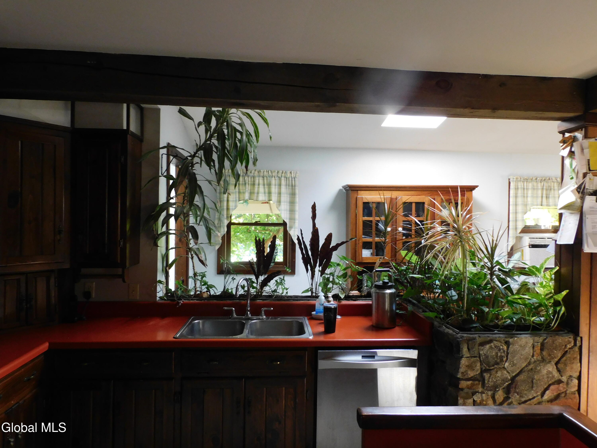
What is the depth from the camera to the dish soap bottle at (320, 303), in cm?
302.4
